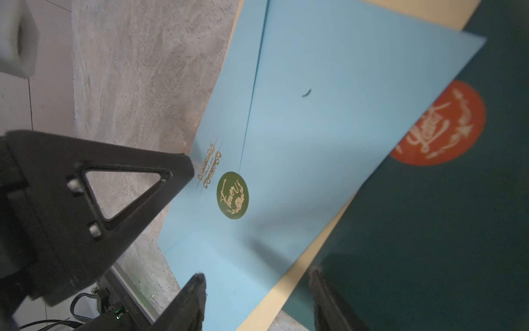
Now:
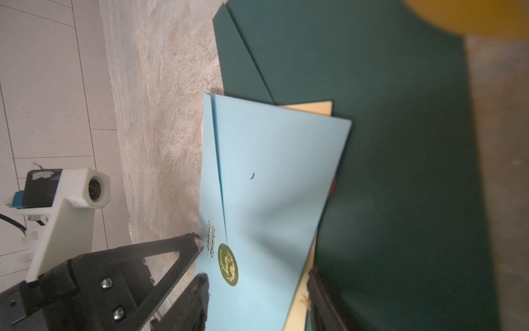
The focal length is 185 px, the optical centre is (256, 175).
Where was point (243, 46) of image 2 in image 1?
out of view
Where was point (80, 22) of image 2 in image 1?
out of view
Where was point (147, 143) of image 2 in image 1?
[136, 30]
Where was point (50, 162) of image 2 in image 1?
out of view
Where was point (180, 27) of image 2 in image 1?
out of view
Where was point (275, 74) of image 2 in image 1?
out of view
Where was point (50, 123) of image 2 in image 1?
out of view
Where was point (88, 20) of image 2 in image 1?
out of view
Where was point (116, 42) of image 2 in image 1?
out of view
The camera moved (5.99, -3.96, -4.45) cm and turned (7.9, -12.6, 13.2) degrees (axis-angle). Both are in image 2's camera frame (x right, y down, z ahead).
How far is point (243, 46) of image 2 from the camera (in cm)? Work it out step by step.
In image 1: out of view, so can't triangulate
Depth ≈ 11.2 cm
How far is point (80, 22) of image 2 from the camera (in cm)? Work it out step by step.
In image 1: out of view, so can't triangulate
Depth ≈ 43.7 cm
